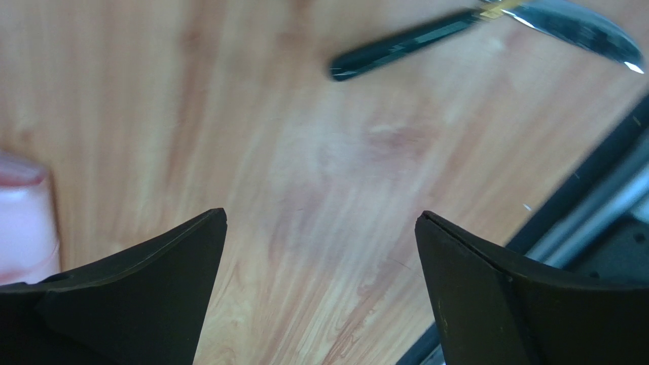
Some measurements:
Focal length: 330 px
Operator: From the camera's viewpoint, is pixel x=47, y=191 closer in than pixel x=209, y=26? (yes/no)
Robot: no
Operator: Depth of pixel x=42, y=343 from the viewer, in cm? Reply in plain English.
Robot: Pixel x=42, y=343 sits 5.7 centimetres from the camera.
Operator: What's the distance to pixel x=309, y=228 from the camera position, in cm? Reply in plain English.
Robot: Judging by eye, pixel x=309, y=228 is 26.1 centimetres from the camera.
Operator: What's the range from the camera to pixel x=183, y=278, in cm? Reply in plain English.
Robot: Pixel x=183, y=278 appears at a camera distance of 10.5 centimetres.
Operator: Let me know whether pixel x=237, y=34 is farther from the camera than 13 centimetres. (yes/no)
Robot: yes
